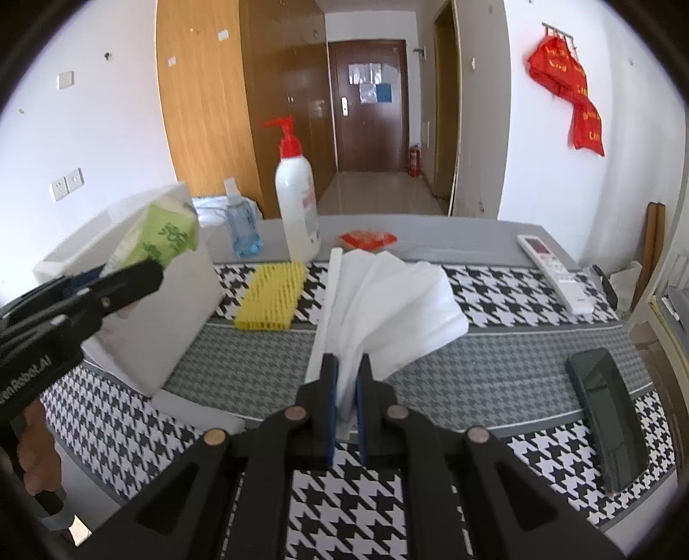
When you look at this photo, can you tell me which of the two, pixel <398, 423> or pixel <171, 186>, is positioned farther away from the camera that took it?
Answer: My answer is pixel <171, 186>.
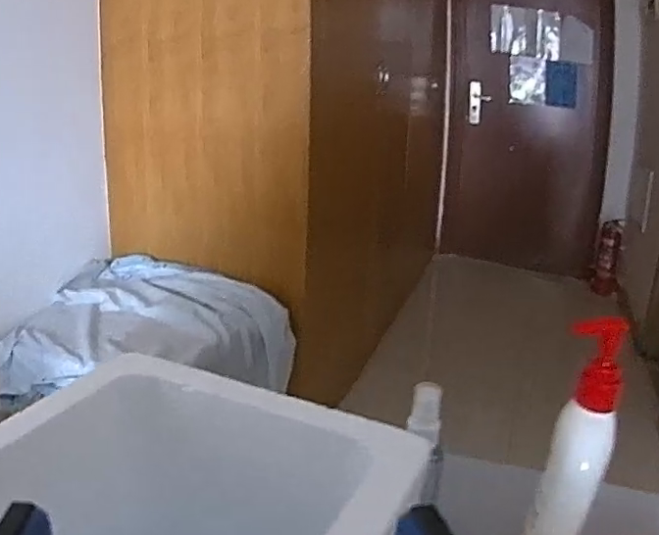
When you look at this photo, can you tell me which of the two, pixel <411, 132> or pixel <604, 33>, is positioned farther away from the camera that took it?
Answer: My answer is pixel <604, 33>.
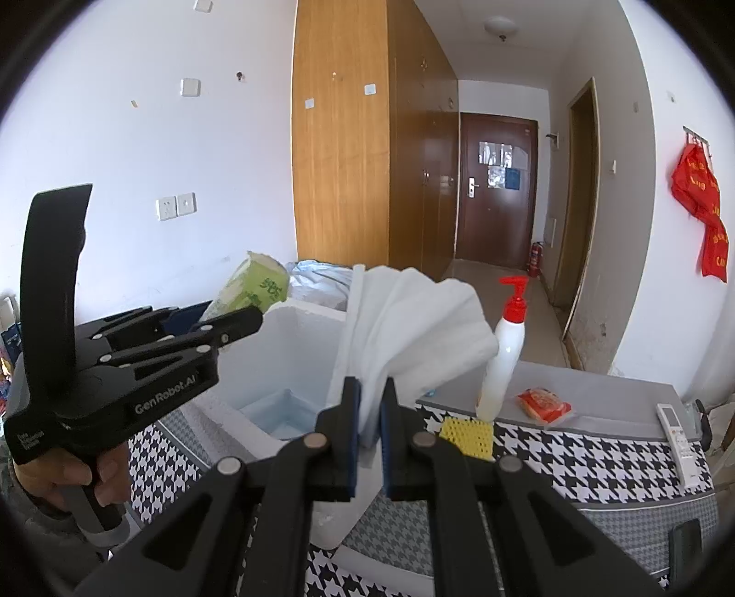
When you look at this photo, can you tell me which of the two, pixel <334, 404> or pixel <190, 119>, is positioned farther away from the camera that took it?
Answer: My answer is pixel <190, 119>.
